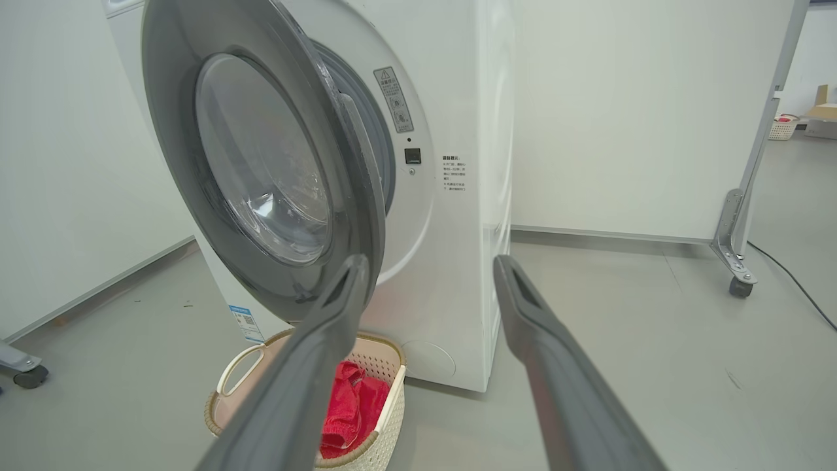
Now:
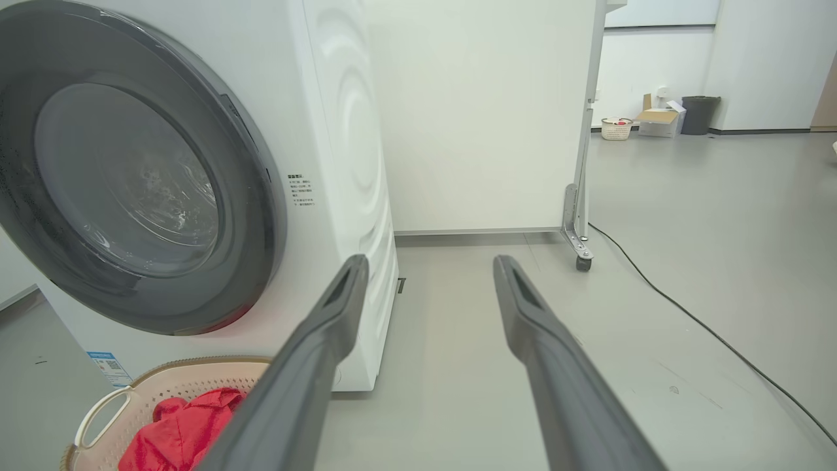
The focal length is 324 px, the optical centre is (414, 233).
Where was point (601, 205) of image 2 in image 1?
[760, 218]
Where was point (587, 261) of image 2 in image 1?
[747, 286]
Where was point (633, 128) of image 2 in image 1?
[799, 127]
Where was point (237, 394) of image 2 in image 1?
[356, 369]
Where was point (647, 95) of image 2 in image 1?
[823, 87]
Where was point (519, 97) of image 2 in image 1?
[681, 81]
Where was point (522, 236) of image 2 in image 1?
[656, 245]
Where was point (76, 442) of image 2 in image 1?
[218, 389]
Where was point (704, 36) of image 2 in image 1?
out of view
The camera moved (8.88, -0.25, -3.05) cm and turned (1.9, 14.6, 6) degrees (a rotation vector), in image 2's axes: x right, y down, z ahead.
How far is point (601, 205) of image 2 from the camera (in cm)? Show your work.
Match in image 1: (760, 218)
Lens distortion: too large to triangulate
Depth by eye ~ 136.7 cm
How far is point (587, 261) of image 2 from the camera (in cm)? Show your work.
Match in image 1: (747, 286)
Lens distortion: too large to triangulate
Depth by eye ~ 95.4 cm
